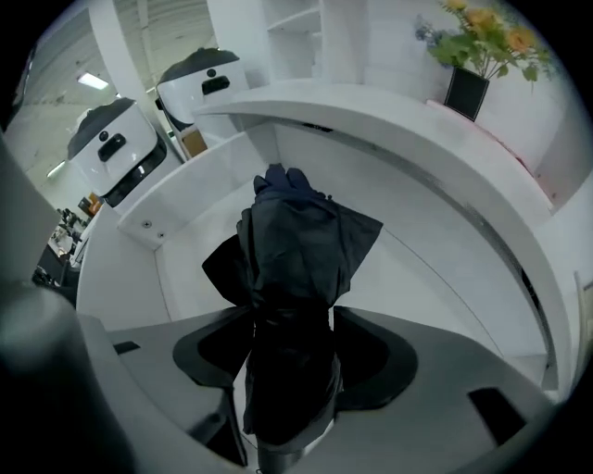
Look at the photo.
Q: please estimate depth for the spot at pixel (228, 218)
Roughly is fine.
A: The spot at pixel (228, 218) lies at roughly 20 cm from the camera.
Q: distance camera the spot at pixel (216, 125)
Roughly is fine.
A: In camera coordinates, the spot at pixel (216, 125) has a depth of 22 cm.
Q: Work out how far the spot at pixel (393, 300) is from the camera's viewpoint. Roughly is fine.
A: The distance from the camera to the spot at pixel (393, 300) is 14 cm.
Q: What's the distance from my viewpoint to the spot at pixel (347, 299)? Roughly is fine.
A: The distance between the lens and the spot at pixel (347, 299) is 14 cm.
Q: How far off is the spot at pixel (347, 299) from the spot at pixel (228, 218)? Roughly is fine.
A: A straight line from the spot at pixel (228, 218) to the spot at pixel (347, 299) would be 19 cm long.
Q: Which of the spot at pixel (172, 305) and the spot at pixel (182, 196) is the camera farther from?
A: As for the spot at pixel (172, 305) and the spot at pixel (182, 196), the farther away is the spot at pixel (182, 196).
